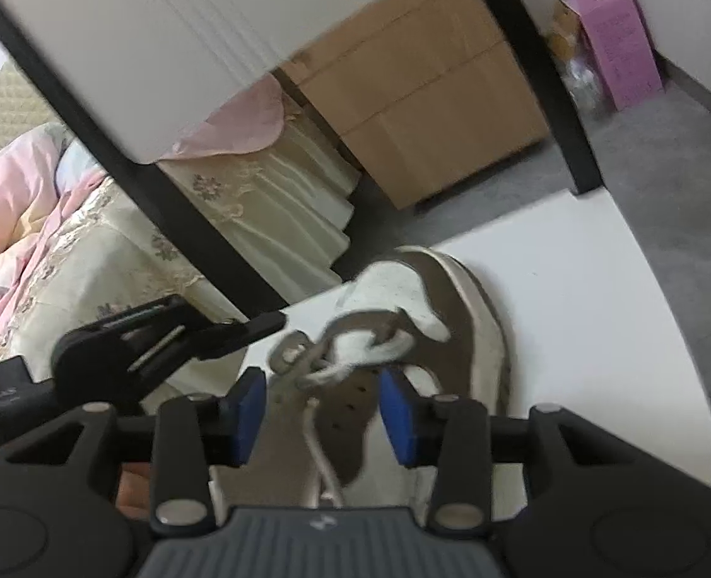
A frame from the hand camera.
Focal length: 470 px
What's the z-distance of the surface at (x=96, y=176) from the camera? 67.2 cm
Checking: how far is the surface at (x=641, y=127) from my camera right now? 84.2 cm
I want to know how far the surface at (x=102, y=312) is from the camera. 48.8 cm
Tell me whether the surface at (x=88, y=58) is closer to the camera than the surface at (x=370, y=238). Yes or no? yes
The surface at (x=135, y=385) — depth? 23.8 cm
Checking: how far is the surface at (x=600, y=254) from my camera right now? 26.8 cm
Can you estimate how far the surface at (x=102, y=312) is from the surface at (x=135, y=385)? 30.3 cm
